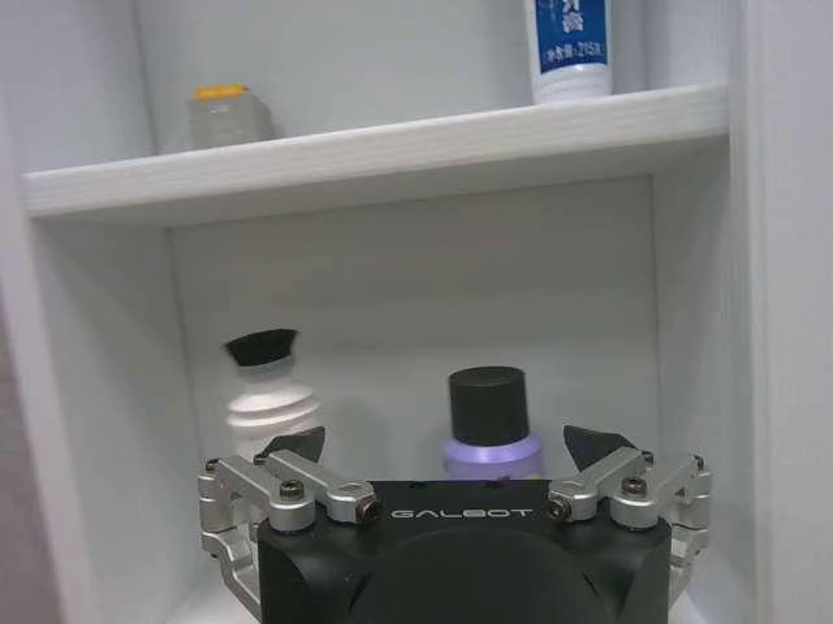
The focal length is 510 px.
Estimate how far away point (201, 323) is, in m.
0.294
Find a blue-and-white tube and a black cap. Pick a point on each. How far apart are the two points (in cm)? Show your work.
Blue-and-white tube: pixel (569, 47), depth: about 21.4 cm
Black cap: pixel (490, 419), depth: about 20.7 cm
Gap across the image: about 15.9 cm
Depth gap = 21.4 - 20.7 = 0.7 cm
Distance = sqrt(gap across the image^2 + depth gap^2) = sqrt(15.9^2 + 0.7^2) = 15.9 cm
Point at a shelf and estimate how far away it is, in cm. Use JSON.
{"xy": [391, 150], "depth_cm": 17.9}
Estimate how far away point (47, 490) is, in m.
0.198
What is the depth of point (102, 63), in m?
0.245
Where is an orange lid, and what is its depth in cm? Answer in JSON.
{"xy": [219, 91], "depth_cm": 24.3}
